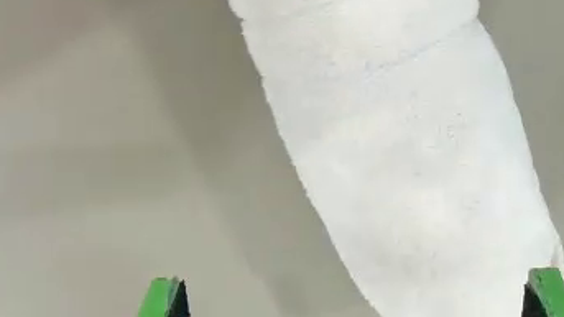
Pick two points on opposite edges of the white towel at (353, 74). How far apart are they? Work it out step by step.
True span ≈ 6.6 cm
Opposite edges: (271, 106), (481, 25)
Span in pixels = √((481 − 271)² + (106 − 25)²) = 225 px
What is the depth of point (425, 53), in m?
0.154
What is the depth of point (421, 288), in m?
0.182
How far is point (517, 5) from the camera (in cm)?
22.2
